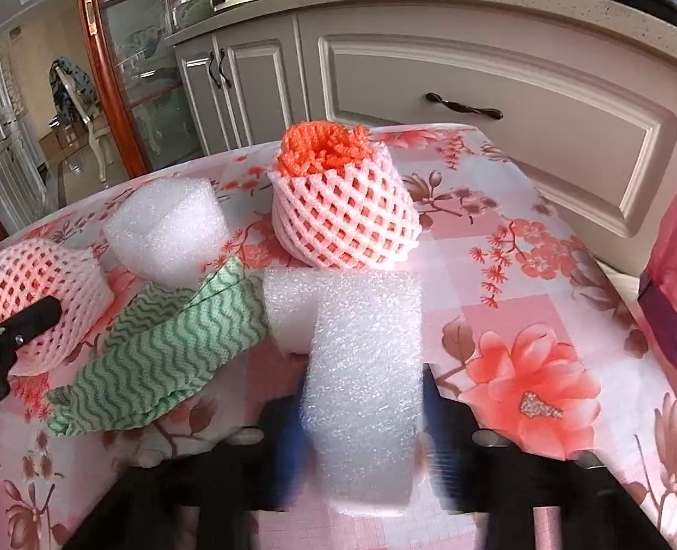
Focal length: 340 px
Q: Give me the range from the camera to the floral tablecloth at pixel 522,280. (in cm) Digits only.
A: 18.2
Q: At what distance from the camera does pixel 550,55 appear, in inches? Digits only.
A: 11.6
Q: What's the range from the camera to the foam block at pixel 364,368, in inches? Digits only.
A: 3.9
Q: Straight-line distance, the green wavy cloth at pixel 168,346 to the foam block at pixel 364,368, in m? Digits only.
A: 0.092
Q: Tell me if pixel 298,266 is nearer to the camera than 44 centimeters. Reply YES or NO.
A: YES
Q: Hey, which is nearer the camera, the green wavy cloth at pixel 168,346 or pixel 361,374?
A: pixel 361,374
